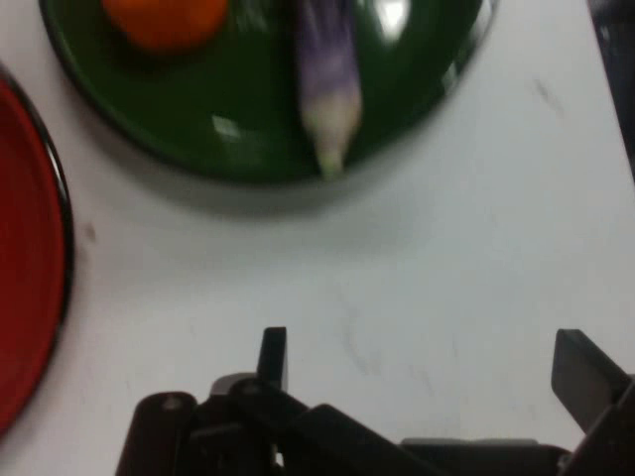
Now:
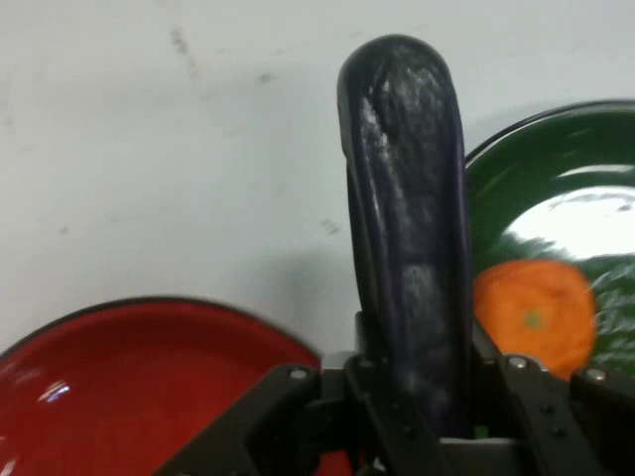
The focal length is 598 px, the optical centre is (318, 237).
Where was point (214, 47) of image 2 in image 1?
out of view
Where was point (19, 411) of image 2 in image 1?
out of view
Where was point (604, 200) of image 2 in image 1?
out of view
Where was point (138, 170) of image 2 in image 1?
out of view
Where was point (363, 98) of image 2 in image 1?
out of view
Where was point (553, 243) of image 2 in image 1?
out of view
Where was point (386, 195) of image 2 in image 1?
out of view
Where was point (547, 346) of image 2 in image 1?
out of view
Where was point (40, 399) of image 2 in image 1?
out of view
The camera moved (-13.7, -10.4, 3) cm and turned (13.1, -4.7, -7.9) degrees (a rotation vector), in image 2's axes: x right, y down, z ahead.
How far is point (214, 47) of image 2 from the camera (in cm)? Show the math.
Match in image 1: out of view, so can't triangulate
Depth ≈ 36.7 cm
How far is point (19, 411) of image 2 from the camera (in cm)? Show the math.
Match in image 1: out of view, so can't triangulate
Depth ≈ 30.8 cm
